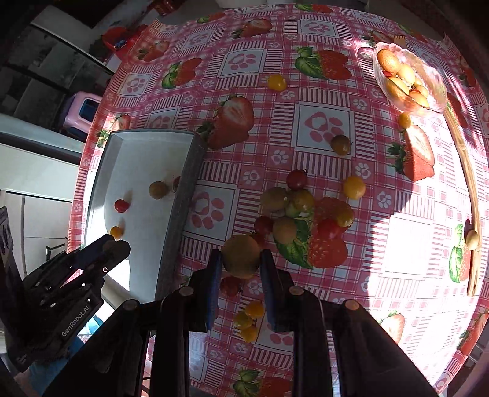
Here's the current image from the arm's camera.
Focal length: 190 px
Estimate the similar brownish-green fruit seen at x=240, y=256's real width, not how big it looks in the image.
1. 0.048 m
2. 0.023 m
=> 2
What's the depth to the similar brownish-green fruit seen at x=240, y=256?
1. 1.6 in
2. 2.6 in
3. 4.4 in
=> 3
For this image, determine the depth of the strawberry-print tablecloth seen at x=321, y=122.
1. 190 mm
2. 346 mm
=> 1
